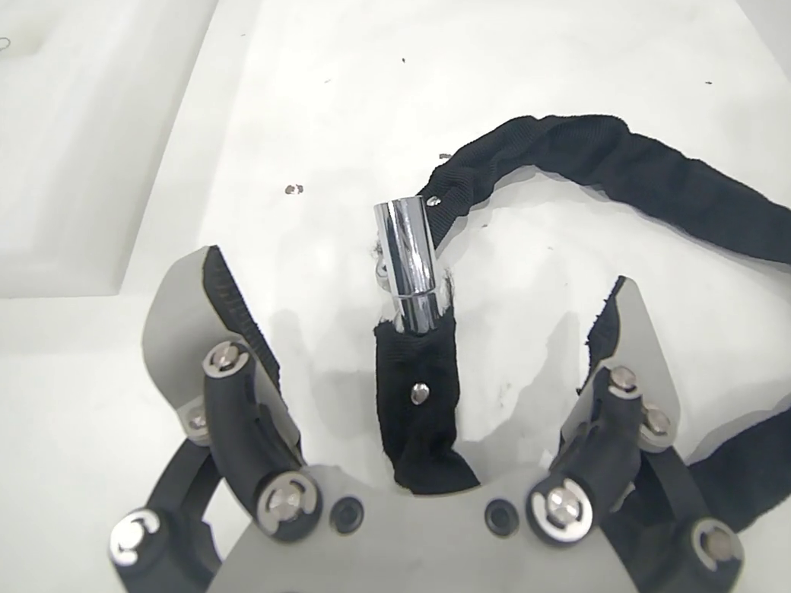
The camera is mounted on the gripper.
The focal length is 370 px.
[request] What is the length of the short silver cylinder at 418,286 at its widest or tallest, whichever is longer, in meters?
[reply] 0.046
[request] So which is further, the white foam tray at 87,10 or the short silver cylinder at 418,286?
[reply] white foam tray
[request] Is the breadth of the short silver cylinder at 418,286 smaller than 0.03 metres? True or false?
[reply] True
